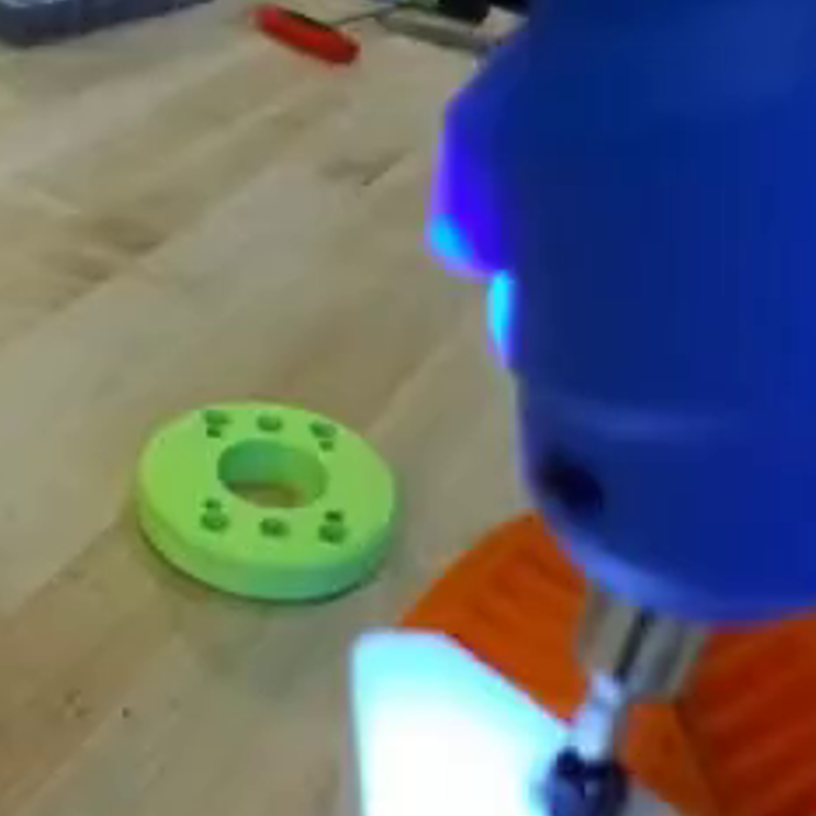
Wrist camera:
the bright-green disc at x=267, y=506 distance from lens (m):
0.443
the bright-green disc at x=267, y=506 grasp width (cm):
8.8
